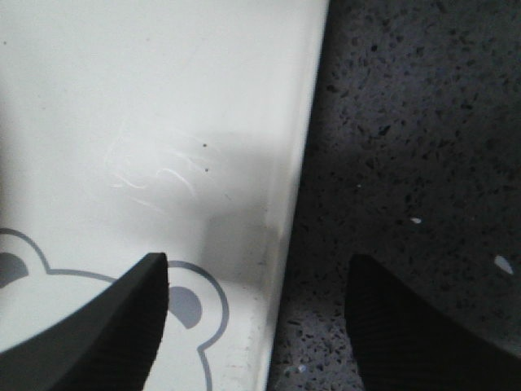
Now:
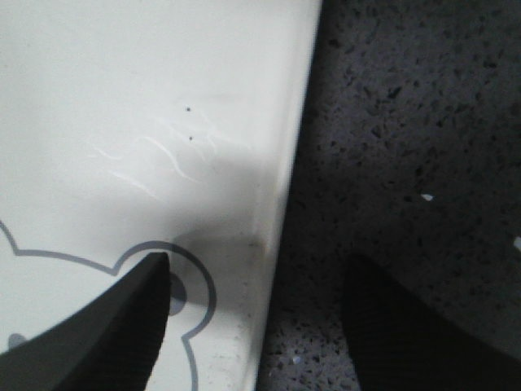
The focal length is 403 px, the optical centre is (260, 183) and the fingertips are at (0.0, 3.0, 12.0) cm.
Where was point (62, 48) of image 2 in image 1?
[95, 93]
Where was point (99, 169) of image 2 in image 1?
[125, 198]
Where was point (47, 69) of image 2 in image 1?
[81, 111]
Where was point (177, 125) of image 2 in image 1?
[195, 158]
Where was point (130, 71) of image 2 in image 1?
[155, 113]
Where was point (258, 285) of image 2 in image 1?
[267, 300]
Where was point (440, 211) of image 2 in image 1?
[427, 233]
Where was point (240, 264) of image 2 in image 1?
[251, 281]
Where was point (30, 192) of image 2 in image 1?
[62, 217]
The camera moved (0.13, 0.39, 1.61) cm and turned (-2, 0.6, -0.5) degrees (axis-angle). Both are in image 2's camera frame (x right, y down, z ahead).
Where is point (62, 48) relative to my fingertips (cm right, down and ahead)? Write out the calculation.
In image 1: (95, 93)
Lens distortion: small
Corrected for the turn = (95, 93) rotated by (2, -0.6, 0.5) degrees = (89, 76)
Parallax in y = 76 - 48 = 28 px
Pixels from centre = 76 - 183 = -107 px
Depth = (focal length * move down - pixels from centre * move ahead) / parallax = (403 * 0.39 - (-107) * 1.61) / 28 = (157.17 - (-172.27)) / 28 = 329.44 / 28 = 11.8 cm
Right of the camera = (x - centre x) * depth / focal length = (62 - 260) * 11.8 / 403 = -5.8 cm
Down from the camera = (y - centre y) * depth / focal length = (48 - 183) * 11.8 / 403 = -4.0 cm
From the fingertips = (right, down, depth) - fingertips = (-5.8, -4.0, 11.8) - (0.0, 3.0, 12.0) = (-5.8, -7.0, -0.2) cm
Between the fingers? no
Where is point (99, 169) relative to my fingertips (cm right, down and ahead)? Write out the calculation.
In image 1: (125, 198)
Lens distortion: small
Corrected for the turn = (125, 198) rotated by (2, -0.6, 0.5) degrees = (120, 183)
Parallax in x = 120 - 99 = 21 px
Pixels from centre = 120 - 260 = -140 px
Depth = (focal length * move right - pixels from centre * move ahead) / parallax = (403 * 0.13 - (-140) * 1.61) / 21 = (52.39 - (-225.4)) / 21 = 277.79 / 21 = 13.2 cm
Right of the camera = (x - centre x) * depth / focal length = (99 - 260) * 13.2 / 403 = -5.3 cm
Down from the camera = (y - centre y) * depth / focal length = (169 - 183) * 13.2 / 403 = -0.5 cm
From the fingertips = (right, down, depth) - fingertips = (-5.3, -0.5, 13.2) - (0.0, 3.0, 12.0) = (-5.3, -3.5, 1.2) cm
Between the fingers? no
